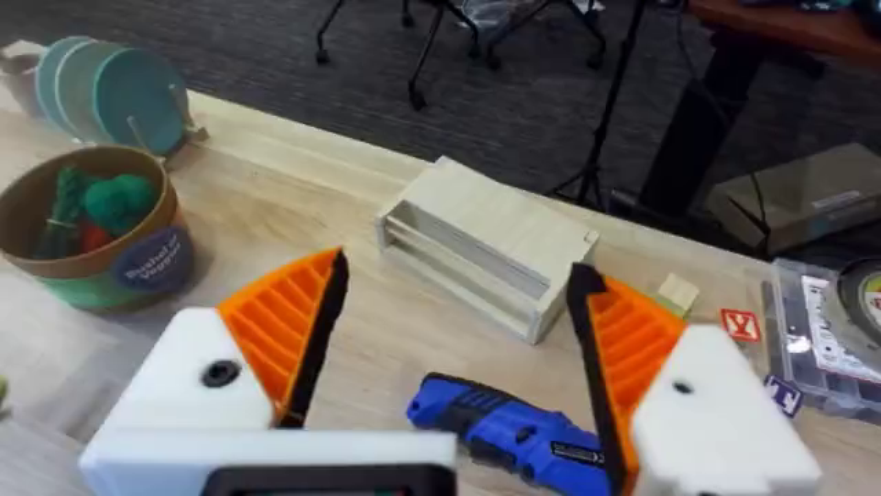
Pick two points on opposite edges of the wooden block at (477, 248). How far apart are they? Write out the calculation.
True size ≈ 12.2 cm
Edges: (451, 292), (515, 188)
Size in pixels = √((515 - 451)² + (292 - 188)²) = 122 px
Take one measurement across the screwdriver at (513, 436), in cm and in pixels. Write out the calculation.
True size ≈ 4.9 cm
Edges: (502, 467), (527, 403)
Size in pixels = √((527 - 502)² + (467 - 403)²) = 69 px
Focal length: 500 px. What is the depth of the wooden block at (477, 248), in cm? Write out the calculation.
Distance = focal length · true size / size in pixels = 500 · 12.2 / 122 = 50.0 cm
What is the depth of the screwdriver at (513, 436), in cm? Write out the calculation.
Distance = focal length · true size / size in pixels = 500 · 4.9 / 69 = 35.5 cm
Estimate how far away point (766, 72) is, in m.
2.332
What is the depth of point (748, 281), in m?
0.500
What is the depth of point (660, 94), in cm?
221.4
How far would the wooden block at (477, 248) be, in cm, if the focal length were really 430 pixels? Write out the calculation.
Distance = focal length · true size / size in pixels = 430 · 12.2 / 122 = 43.0 cm
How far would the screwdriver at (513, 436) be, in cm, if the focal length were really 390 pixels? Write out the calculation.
Distance = focal length · true size / size in pixels = 390 · 4.9 / 69 = 27.7 cm
